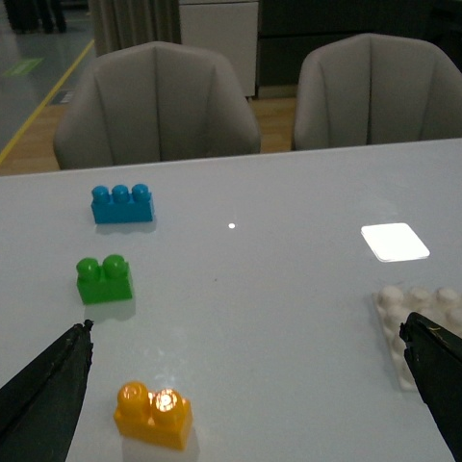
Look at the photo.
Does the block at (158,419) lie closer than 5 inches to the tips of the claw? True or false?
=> False
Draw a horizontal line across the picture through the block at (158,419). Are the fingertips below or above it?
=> Above
